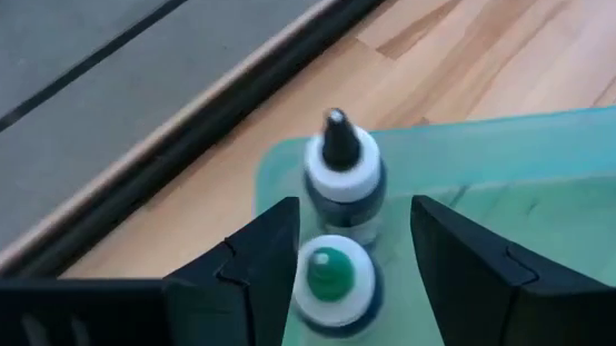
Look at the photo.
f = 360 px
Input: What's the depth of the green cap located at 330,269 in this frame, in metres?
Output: Its depth is about 0.104 metres.
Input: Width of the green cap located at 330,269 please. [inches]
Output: About 0.5 inches, judging by the image.
